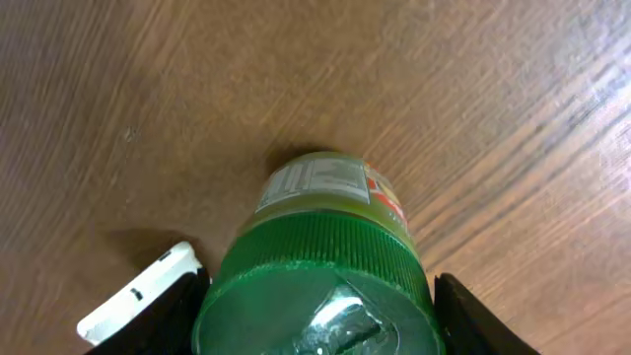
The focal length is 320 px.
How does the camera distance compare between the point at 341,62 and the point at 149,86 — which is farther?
the point at 149,86

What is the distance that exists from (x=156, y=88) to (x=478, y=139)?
6.27 inches

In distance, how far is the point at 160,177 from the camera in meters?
0.180

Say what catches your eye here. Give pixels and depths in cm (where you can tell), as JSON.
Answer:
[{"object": "table", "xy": [513, 90], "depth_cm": 13.5}, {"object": "printed label", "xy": [314, 184]}]

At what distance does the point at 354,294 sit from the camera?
0.247ft

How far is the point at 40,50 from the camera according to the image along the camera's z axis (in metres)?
0.168

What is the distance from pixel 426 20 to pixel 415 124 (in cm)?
4.4

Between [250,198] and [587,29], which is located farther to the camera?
[250,198]

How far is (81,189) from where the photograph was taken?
0.193m

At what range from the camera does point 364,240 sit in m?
0.084

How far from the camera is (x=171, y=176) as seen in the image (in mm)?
179

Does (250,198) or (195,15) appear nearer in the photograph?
(195,15)

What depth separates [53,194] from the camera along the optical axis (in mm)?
198

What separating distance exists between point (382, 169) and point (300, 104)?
0.165ft

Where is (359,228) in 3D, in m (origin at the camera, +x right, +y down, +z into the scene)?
(0.013, 0.014, 0.087)

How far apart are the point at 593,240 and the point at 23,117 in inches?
12.13

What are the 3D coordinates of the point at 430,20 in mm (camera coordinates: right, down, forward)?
(49, -65, 133)

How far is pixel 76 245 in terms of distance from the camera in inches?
8.18
